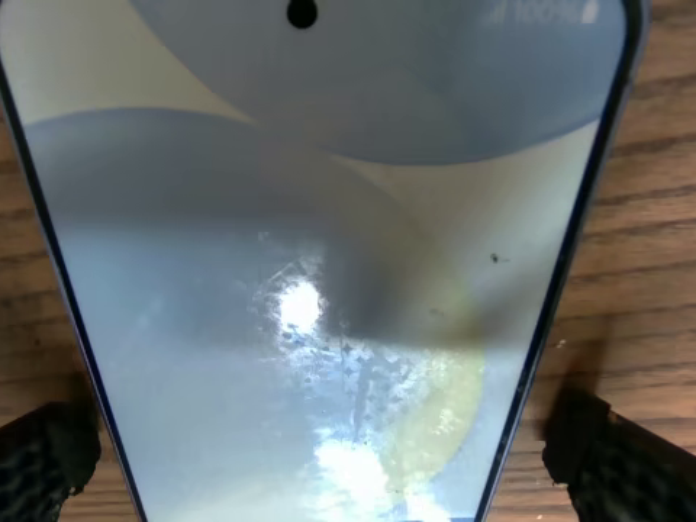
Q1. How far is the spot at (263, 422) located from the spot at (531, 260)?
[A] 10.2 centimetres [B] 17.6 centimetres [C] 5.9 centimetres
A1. C

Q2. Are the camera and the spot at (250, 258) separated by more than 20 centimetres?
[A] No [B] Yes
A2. A

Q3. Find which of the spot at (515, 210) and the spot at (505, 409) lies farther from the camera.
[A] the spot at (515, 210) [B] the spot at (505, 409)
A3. B

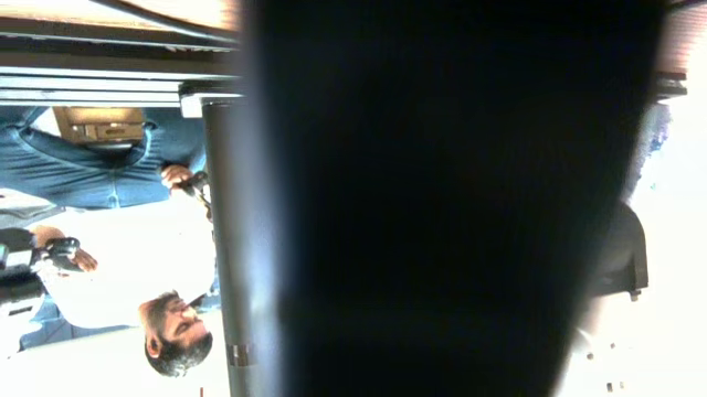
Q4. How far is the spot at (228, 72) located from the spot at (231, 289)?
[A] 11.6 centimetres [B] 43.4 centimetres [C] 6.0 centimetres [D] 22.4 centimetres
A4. A

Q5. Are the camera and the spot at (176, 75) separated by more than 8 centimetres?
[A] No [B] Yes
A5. B

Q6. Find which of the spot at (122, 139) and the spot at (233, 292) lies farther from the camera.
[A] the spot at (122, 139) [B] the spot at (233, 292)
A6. A

